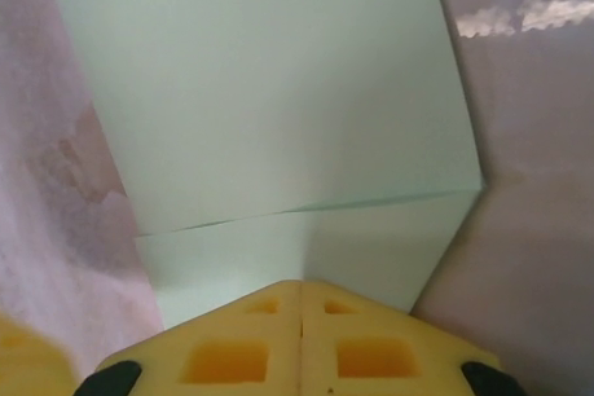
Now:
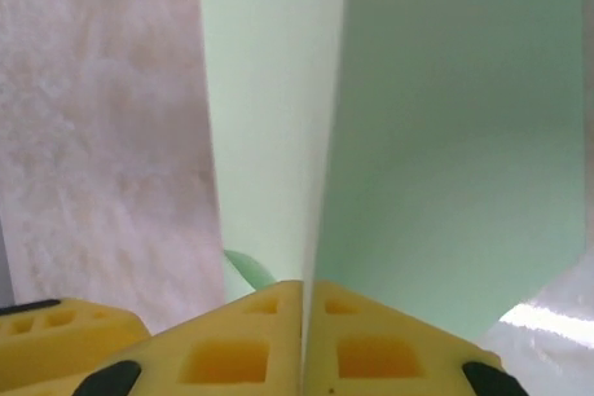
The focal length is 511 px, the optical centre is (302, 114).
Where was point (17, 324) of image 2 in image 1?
moved
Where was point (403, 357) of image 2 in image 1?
on the gripper
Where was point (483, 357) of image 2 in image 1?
on the gripper
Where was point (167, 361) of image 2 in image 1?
on the gripper
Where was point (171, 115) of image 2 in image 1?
out of view
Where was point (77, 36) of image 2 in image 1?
out of view
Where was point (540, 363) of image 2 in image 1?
out of view
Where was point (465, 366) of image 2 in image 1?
on the gripper
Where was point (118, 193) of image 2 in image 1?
out of view
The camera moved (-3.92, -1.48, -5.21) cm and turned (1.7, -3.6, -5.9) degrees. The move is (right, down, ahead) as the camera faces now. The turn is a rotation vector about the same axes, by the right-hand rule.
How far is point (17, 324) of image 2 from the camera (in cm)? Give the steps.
Same point in image 1: it moved, so can't triangulate
Depth ≈ 16.3 cm
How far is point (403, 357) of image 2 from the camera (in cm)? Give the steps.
Same point in image 1: it moves with the camera, so can't triangulate
Depth ≈ 6.9 cm
